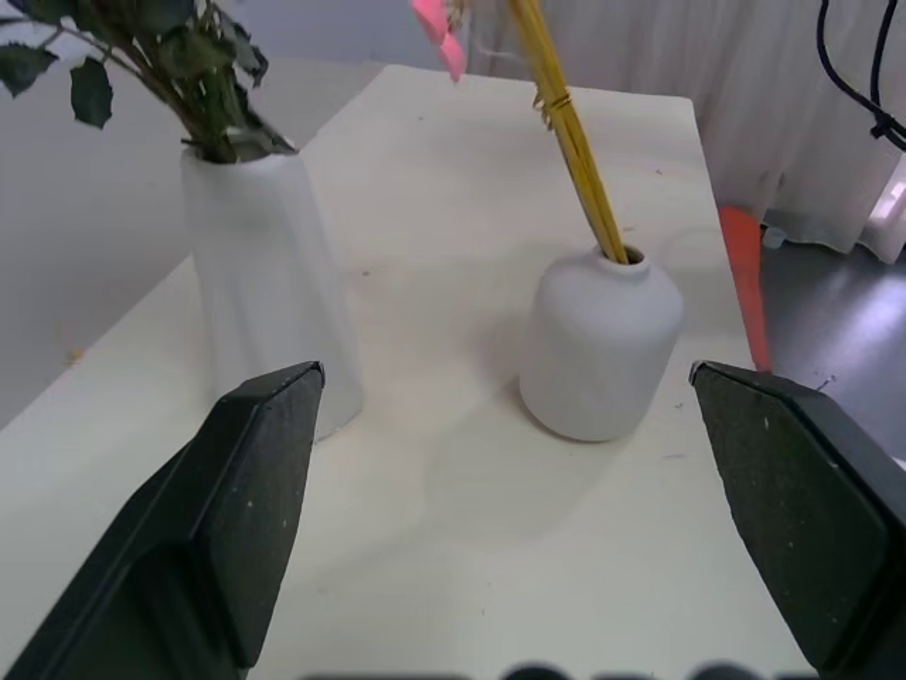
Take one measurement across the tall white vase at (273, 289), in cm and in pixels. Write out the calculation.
Real span ≈ 5.7 cm
Edge pixels: (202, 302), (339, 278)
Apparent span = √((339 − 202)² + (302 − 278)²) = 139 px
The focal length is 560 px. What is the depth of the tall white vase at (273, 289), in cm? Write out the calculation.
Depth = focal length × real span / apparent span = 560 × 5.7 / 139 = 23.0 cm
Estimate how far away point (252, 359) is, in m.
0.237
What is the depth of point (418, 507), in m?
0.254
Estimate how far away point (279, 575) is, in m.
0.079
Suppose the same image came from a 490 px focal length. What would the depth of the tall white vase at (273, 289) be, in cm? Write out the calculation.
Depth = focal length × real span / apparent span = 490 × 5.7 / 139 = 20.1 cm
